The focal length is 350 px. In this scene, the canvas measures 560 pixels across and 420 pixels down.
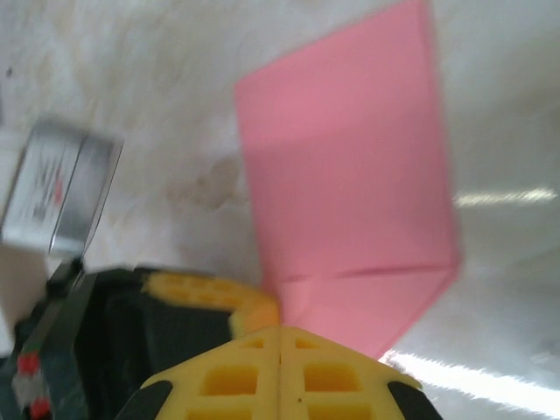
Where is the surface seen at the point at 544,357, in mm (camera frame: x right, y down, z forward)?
(79, 43, 102)

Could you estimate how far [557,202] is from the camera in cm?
9.7

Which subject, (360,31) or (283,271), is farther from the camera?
(283,271)

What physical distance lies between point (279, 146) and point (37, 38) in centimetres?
38.1

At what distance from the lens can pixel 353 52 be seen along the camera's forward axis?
5.29 inches

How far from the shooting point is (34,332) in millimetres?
114

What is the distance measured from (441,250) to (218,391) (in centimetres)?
8.7

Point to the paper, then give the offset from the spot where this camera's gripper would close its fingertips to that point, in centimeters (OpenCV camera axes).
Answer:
[351, 167], offset (2.8, -5.4, 4.6)

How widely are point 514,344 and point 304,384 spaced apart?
0.269 feet

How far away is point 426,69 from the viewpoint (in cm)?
11.8

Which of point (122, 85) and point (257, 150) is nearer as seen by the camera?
point (257, 150)

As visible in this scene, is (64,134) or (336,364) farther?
(64,134)

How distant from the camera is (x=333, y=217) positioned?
14.7 cm

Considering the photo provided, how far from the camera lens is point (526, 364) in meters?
0.105

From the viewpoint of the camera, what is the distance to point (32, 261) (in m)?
0.138

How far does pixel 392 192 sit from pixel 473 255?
1.37 inches

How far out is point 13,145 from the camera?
94 millimetres

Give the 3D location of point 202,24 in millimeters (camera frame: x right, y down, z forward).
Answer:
(-44, -106, 192)
